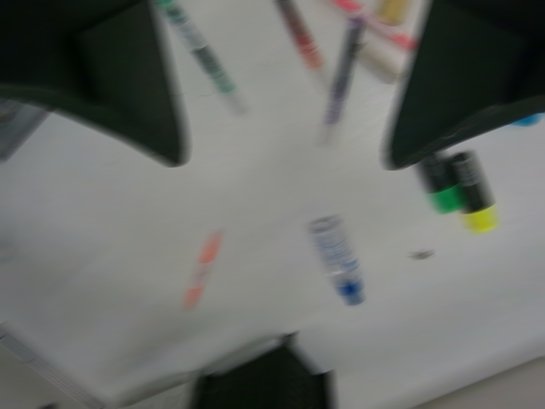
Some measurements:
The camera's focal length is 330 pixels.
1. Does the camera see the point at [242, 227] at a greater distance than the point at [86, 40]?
Yes
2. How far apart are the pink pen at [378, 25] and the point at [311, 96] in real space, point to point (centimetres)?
9.6 cm
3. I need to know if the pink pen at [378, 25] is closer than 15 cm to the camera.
No
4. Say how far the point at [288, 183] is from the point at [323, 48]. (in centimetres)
15.8 cm
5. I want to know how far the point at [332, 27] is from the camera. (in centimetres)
34.4 cm
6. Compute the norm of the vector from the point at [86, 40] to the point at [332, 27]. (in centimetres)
32.5 cm
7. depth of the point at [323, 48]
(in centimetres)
35.3 cm
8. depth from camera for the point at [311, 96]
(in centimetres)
37.3 cm
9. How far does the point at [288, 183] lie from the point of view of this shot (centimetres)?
41.6 cm
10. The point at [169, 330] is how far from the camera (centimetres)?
52.6 cm
